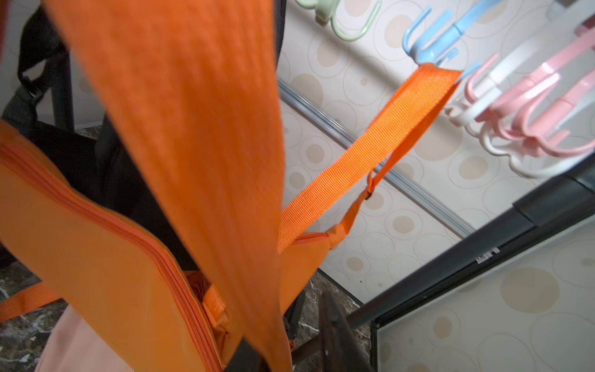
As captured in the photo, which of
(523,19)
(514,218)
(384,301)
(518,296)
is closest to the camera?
(514,218)

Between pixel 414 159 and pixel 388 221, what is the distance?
0.640ft

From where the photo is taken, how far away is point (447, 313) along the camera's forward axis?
0.61 meters

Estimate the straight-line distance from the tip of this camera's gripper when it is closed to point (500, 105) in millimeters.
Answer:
202

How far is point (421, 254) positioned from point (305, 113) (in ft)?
1.78

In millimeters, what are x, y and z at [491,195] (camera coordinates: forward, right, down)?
(532, 500, 26)

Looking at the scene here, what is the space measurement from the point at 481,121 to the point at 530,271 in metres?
0.56

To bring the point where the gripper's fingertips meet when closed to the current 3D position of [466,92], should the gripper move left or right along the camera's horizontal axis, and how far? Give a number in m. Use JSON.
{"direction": "right", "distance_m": 0.144}

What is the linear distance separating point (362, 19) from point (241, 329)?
0.59 meters

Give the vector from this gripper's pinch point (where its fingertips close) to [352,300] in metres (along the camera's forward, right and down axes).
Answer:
(0.671, 0.207, 0.347)

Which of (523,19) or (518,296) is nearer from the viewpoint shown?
(523,19)

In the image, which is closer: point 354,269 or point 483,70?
point 483,70

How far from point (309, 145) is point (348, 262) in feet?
1.40

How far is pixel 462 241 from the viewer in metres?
0.24

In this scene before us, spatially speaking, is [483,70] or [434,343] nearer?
[483,70]

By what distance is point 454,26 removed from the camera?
16.7 centimetres

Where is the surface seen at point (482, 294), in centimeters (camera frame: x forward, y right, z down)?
(55.6, 49.8, 27.6)

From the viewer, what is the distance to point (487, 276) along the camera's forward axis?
0.57 meters

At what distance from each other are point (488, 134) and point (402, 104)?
88 mm

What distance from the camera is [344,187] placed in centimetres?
16.8

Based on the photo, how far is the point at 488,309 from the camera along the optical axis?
52.3 centimetres

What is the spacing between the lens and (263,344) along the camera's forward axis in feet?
0.22

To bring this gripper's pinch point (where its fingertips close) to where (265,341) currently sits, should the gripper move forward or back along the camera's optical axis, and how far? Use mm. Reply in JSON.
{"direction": "back", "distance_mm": 27}

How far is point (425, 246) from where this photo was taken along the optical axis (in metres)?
0.64

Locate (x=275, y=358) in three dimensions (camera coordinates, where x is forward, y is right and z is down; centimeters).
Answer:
(7.0, -0.7, 5.5)

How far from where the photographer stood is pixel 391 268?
2.334ft

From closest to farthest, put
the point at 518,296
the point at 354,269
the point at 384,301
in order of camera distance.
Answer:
the point at 384,301 < the point at 518,296 < the point at 354,269
